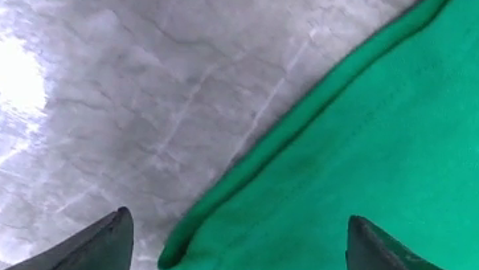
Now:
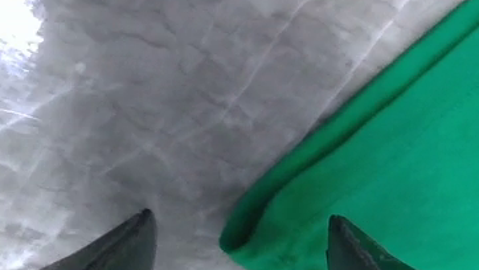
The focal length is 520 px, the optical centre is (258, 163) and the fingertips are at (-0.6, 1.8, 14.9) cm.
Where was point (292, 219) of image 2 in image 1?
[219, 242]
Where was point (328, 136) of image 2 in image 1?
[243, 172]
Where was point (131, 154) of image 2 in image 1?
[80, 194]
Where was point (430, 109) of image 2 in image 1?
[324, 146]
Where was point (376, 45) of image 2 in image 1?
[273, 99]
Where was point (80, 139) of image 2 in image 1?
[37, 184]
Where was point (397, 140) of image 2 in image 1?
[301, 173]
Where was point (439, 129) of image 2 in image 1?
[334, 162]
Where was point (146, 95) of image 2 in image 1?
[90, 147]
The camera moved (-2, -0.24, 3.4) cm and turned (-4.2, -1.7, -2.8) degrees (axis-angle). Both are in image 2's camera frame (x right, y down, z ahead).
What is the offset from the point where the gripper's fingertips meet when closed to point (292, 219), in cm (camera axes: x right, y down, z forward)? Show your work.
In image 1: (219, 242)
Lens distortion: small
Without the rotation = (219, 242) rotated by (4.2, 1.7, 2.8) degrees = (232, 202)
Shift in x = 232 - 292 = -60 px
Pixels from centre = 232 - 258 = -26 px
Depth = (focal length * move right - pixels from centre * move ahead) / shift = (520 * (-2) - (-26) * 3.4) / (-60) = (-1040 - (-88.4)) / (-60) = -951.6 / (-60) = 15.9 cm
Right of the camera = (x - centre x) * depth / focal length = (292 - 258) * 15.9 / 520 = 1.0 cm
Down from the camera = (y - centre y) * depth / focal length = (219 - 163) * 15.9 / 520 = 1.7 cm
Offset = (right, down, depth) - fingertips = (1.0, 1.7, 15.9) - (-0.6, 1.8, 14.9) = (1.6, -0.1, 1.0) cm
Between the fingers? maybe
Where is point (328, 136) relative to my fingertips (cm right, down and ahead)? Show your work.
In image 1: (243, 172)
Lens distortion: small
Without the rotation = (243, 172) rotated by (4.2, 1.7, 2.8) degrees = (259, 133)
Shift in x = 259 - 328 = -69 px
Pixels from centre = 259 - 258 = 1 px
Depth = (focal length * move right - pixels from centre * move ahead) / shift = (520 * (-2) - 1 * 3.4) / (-69) = (-1040 - 3.4) / (-69) = -1043.4 / (-69) = 15.1 cm
Right of the camera = (x - centre x) * depth / focal length = (328 - 258) * 15.1 / 520 = 2.0 cm
Down from the camera = (y - centre y) * depth / focal length = (136 - 163) * 15.1 / 520 = -0.8 cm
Offset = (right, down, depth) - fingertips = (2.0, -0.8, 15.1) - (-0.6, 1.8, 14.9) = (2.6, -2.6, 0.2) cm
Between the fingers? no
